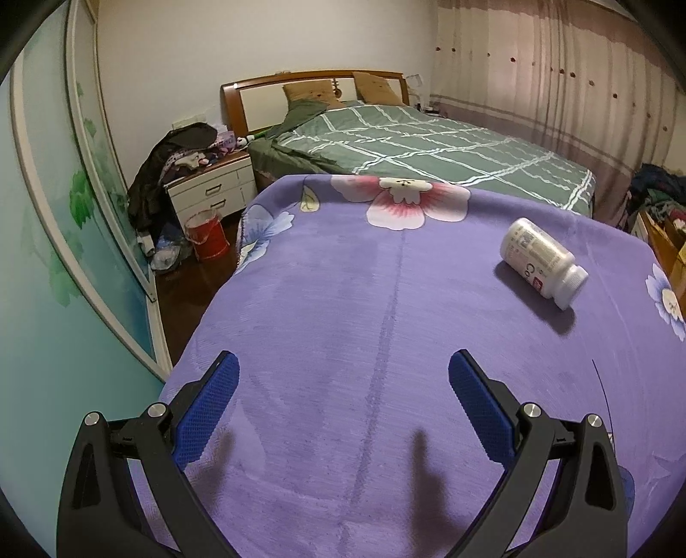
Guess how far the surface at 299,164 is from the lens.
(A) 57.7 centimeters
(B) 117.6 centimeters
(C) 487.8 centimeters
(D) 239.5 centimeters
B

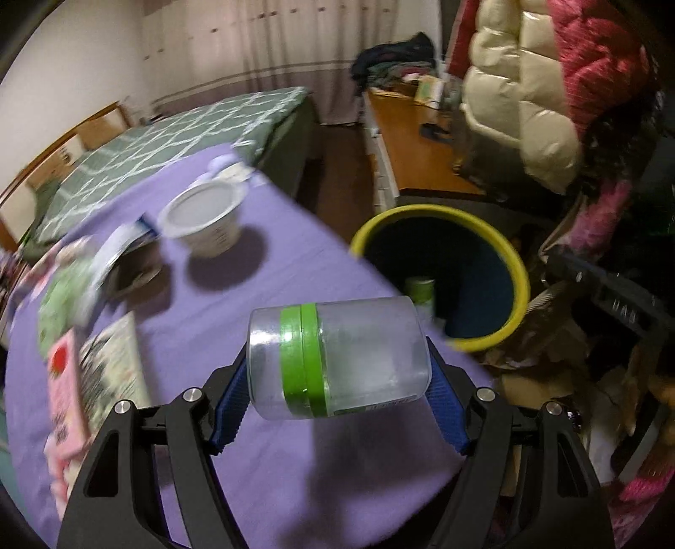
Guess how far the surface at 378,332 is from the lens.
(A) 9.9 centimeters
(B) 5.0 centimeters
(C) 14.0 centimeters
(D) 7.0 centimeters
A

